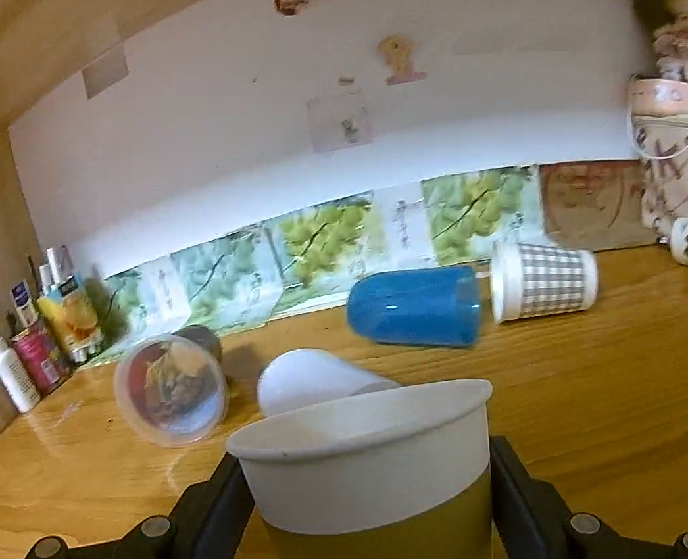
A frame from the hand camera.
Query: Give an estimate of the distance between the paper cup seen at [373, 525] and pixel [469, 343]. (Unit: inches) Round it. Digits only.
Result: 10
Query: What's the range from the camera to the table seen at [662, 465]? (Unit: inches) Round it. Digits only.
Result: 6
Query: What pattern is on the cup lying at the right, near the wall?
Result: It has a grey and white checked pattern.
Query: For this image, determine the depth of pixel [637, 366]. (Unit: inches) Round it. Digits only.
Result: 9
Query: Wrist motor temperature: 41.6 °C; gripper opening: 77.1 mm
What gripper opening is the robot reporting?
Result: The reported gripper opening is 77.1 mm.
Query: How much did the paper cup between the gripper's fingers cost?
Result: I can't tell what the cup cost from a photo.
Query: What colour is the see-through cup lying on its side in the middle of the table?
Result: The see-through cup is blue.
